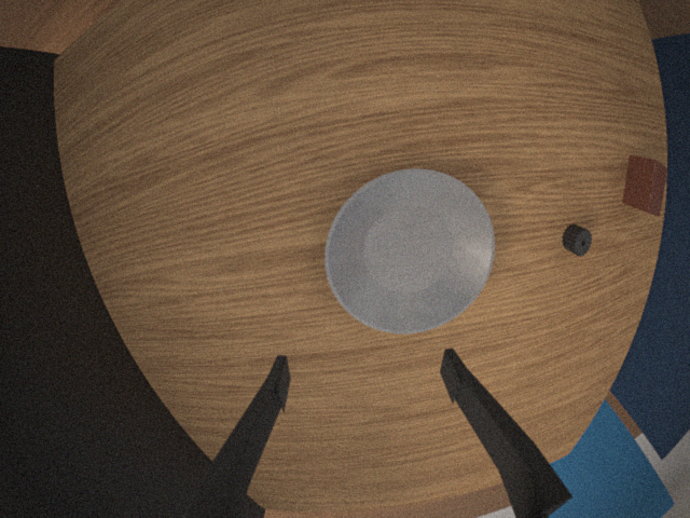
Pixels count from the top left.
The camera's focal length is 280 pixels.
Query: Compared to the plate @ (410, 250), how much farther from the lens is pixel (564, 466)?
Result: That's about 59.4 centimeters.
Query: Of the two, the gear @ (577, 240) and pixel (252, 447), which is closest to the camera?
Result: It looks like pixel (252, 447) is nearer.
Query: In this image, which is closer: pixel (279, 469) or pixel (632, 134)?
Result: Pixel (632, 134) is in front.
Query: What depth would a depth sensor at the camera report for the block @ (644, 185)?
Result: I'd estimate 17.5 centimeters.
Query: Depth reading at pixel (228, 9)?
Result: I'd estimate 16.1 centimeters.
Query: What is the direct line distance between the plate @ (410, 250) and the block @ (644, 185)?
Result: About 29.3 centimeters apart.
